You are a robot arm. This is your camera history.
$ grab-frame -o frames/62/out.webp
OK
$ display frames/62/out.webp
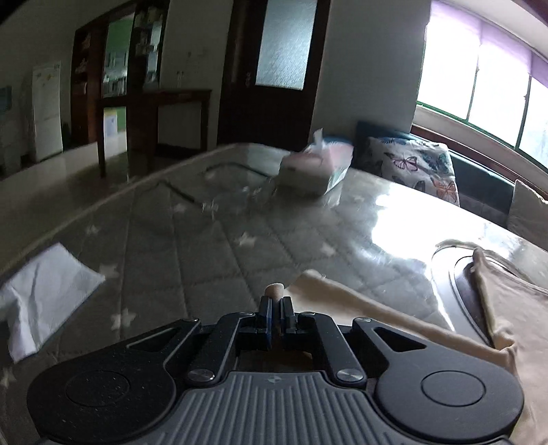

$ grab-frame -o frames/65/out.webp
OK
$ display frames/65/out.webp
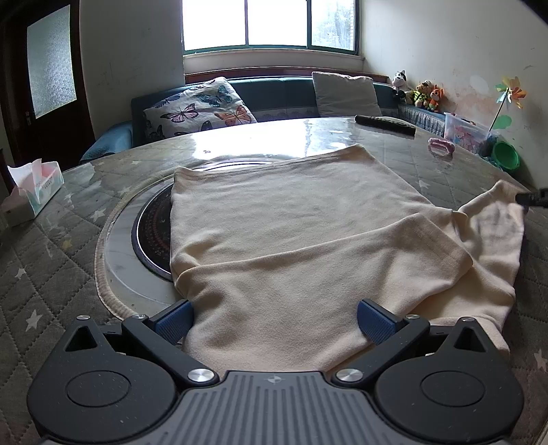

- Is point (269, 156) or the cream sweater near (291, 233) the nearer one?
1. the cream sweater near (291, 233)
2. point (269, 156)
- 1
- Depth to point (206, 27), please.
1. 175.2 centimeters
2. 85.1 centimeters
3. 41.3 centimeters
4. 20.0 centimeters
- 1
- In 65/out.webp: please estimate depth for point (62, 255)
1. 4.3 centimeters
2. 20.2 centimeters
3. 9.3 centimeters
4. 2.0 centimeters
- 2
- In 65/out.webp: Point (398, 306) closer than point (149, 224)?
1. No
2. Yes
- 2
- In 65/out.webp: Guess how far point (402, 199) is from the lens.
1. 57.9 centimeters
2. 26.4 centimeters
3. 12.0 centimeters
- 2
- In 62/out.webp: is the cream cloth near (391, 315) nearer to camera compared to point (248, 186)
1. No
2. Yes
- 2
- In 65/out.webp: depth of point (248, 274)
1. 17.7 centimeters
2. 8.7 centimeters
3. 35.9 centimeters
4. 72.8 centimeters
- 1
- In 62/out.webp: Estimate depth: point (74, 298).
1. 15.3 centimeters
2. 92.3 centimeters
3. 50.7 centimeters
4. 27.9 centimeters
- 1
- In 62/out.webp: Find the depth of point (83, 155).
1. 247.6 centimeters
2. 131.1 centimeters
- 1
